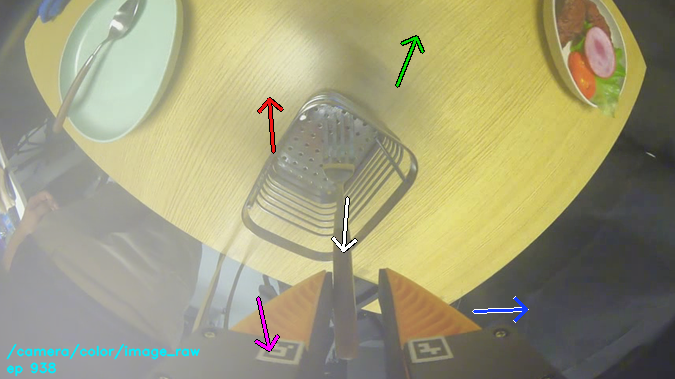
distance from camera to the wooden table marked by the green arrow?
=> Depth: 18.3 centimeters.
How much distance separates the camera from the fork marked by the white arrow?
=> The depth is 15.5 centimeters.
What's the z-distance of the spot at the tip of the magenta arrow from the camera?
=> It's 6.9 centimeters away.
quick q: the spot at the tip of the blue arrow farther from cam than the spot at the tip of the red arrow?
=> Yes.
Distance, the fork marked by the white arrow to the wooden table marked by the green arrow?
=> Estimated: 20.8 centimeters.
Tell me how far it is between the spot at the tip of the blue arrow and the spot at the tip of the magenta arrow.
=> I get 66.8 centimeters.
